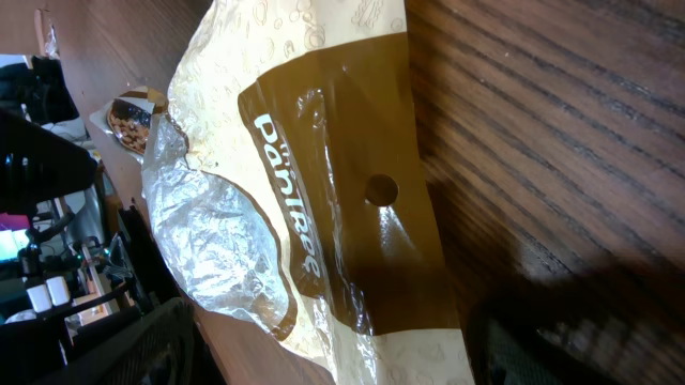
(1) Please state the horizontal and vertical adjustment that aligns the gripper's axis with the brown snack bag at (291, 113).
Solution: It's 0.014 m to the left and 0.050 m up.
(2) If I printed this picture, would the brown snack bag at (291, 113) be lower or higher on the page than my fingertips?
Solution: In the picture, the brown snack bag at (291, 113) appears higher than the fingertips.
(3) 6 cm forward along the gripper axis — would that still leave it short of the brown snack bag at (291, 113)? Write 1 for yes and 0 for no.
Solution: 0
